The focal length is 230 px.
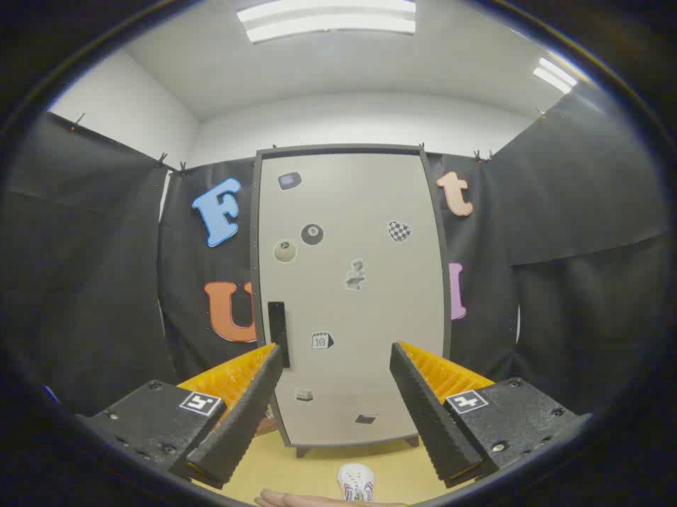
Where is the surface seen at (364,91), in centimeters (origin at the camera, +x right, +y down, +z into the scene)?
(25.3, -167.9, 152.1)

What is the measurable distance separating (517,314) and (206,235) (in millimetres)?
1640

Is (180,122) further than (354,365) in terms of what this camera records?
Yes

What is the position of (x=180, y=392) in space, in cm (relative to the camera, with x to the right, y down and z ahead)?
(-6.7, 6.8, 5.9)

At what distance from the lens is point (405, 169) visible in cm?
49.4

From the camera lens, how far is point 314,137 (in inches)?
56.33

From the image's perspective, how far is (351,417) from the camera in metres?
0.39

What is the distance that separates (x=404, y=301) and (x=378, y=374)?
19.1cm

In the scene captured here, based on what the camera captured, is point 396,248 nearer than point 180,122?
Yes

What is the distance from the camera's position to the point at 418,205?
47.5 cm

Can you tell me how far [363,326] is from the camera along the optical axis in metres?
0.43

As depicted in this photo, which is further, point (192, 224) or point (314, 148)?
point (192, 224)

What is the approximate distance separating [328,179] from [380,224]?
0.17 m

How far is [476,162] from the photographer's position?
111.5cm

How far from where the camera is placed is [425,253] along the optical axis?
0.46 m

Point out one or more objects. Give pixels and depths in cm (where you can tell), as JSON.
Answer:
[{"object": "shoe cabinet", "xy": [358, 211], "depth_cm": 47.3}, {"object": "yellow floor", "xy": [309, 465]}, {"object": "black vertical handle", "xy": [277, 332], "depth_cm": 42.3}, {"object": "white shoe", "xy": [356, 482]}]

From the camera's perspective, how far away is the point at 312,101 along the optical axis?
154.1 cm

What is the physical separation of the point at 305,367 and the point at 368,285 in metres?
0.24
